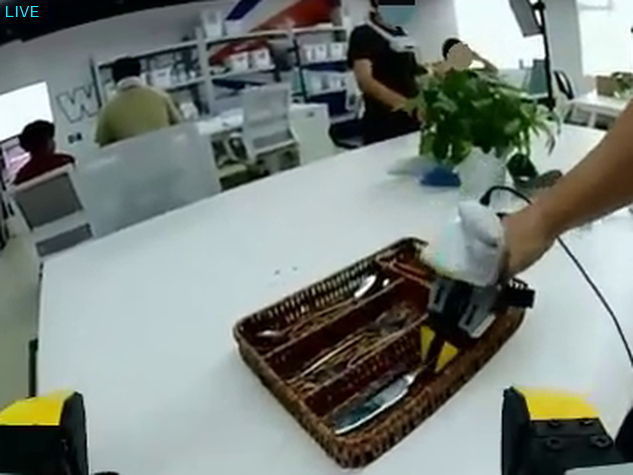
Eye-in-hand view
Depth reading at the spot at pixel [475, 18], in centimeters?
468.9

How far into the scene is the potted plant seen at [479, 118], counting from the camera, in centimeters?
78.3

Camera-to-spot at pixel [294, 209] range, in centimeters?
97.7

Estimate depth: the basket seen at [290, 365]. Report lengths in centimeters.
45.3

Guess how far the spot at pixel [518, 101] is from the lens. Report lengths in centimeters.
71.8

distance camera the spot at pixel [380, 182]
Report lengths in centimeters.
109.9

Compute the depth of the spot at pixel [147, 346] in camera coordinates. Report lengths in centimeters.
52.6

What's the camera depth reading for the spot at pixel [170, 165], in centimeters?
116.9

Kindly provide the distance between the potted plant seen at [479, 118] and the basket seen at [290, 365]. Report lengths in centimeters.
68.7

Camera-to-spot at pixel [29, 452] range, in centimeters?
6.0

